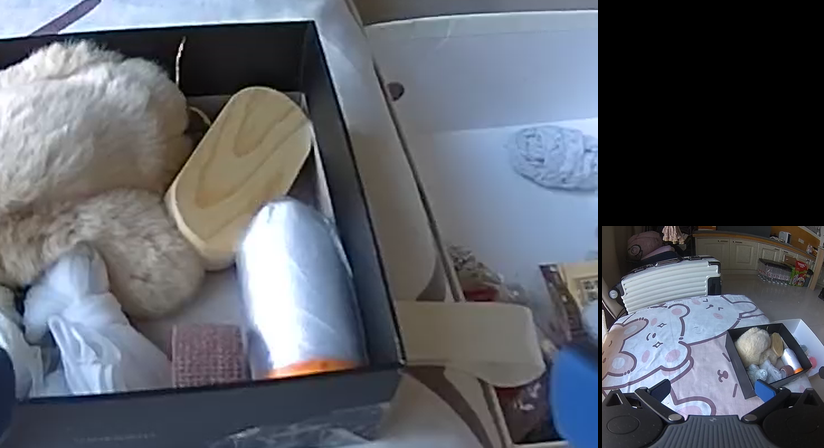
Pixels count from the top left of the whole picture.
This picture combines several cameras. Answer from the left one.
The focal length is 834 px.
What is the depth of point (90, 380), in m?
0.285
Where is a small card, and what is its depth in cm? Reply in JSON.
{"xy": [593, 288], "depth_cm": 54.5}
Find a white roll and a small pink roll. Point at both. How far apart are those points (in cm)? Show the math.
White roll: at (297, 286), depth ≈ 32.0 cm
Small pink roll: at (209, 347), depth ≈ 30.3 cm
Difference in the image plane ≈ 3.9 cm
Depth difference = 32.0 - 30.3 = 1.7 cm
Total distance = sqrt(difference in the image plane^2 + depth difference^2) = sqrt(3.9^2 + 1.7^2) = 4.3 cm
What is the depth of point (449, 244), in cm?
58.1
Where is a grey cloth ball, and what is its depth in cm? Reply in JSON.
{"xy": [559, 154], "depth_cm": 62.0}
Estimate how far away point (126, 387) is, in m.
0.287
